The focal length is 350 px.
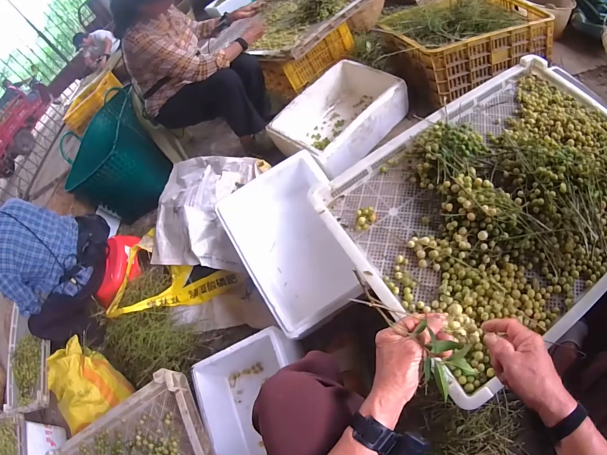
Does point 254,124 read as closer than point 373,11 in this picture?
Yes

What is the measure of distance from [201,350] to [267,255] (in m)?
0.404

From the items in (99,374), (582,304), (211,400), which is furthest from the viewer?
(99,374)

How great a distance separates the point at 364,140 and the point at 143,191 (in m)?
1.114

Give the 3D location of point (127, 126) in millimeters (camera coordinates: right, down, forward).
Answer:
(-824, -492, 1443)

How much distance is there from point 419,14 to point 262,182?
2.838ft

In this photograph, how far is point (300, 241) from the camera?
1.077 m

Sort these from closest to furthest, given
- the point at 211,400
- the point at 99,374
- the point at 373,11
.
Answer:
the point at 211,400
the point at 99,374
the point at 373,11

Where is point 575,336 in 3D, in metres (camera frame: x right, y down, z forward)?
(0.687, 0.256, 0.658)

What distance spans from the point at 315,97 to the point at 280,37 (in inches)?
14.22

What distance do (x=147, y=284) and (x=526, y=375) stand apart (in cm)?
118.6

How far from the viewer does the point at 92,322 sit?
1.178 metres

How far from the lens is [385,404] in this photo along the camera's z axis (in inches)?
15.26

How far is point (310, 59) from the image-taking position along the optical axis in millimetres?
1442

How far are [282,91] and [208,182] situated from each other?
0.695 m

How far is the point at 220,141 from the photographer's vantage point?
5.542 feet

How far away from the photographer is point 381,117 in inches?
46.30

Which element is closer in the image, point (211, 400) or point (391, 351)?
point (391, 351)

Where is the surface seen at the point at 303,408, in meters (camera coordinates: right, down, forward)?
(-0.005, 0.237, 0.418)

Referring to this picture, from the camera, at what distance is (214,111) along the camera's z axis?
1.413 m

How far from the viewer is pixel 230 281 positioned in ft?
3.918

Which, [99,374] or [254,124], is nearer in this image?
[99,374]

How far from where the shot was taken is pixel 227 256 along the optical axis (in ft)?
3.697
